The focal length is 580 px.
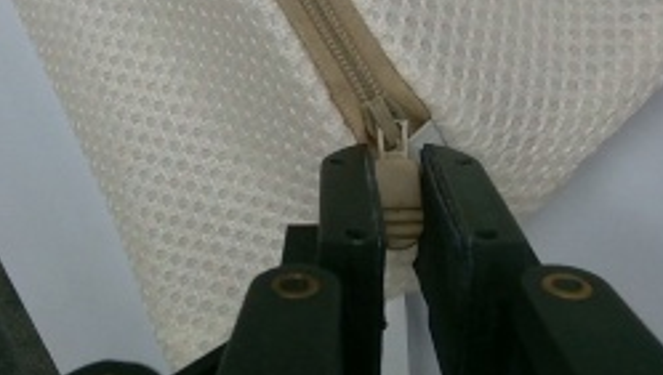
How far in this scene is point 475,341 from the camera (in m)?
0.076

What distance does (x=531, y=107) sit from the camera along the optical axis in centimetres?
10.9

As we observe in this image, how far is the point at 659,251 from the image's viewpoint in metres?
0.136

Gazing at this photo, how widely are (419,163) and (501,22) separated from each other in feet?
0.159

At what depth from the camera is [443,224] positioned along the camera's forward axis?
8.3cm

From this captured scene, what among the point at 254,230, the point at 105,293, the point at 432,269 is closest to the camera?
the point at 432,269

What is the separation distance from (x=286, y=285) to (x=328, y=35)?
0.172 ft

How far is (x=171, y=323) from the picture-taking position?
0.119m

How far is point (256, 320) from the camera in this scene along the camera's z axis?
65 millimetres

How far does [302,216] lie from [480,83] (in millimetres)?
42

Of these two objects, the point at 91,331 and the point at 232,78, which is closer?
the point at 232,78

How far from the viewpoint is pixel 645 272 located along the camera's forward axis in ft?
0.448

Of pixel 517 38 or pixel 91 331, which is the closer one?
pixel 517 38

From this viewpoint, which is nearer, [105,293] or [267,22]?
[267,22]

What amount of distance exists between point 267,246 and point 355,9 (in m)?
0.047

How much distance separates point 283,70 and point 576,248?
0.086 meters

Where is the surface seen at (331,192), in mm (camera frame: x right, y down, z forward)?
(0, 1, 86)

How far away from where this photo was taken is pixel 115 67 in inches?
4.82

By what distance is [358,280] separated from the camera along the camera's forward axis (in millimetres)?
77

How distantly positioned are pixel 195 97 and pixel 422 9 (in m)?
0.048

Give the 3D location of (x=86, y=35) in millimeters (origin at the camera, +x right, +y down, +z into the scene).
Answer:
(-54, -33, 127)

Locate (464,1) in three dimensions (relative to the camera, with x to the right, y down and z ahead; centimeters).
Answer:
(3.0, -4.2, 12.7)

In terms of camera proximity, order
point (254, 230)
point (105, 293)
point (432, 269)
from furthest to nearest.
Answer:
point (105, 293)
point (254, 230)
point (432, 269)
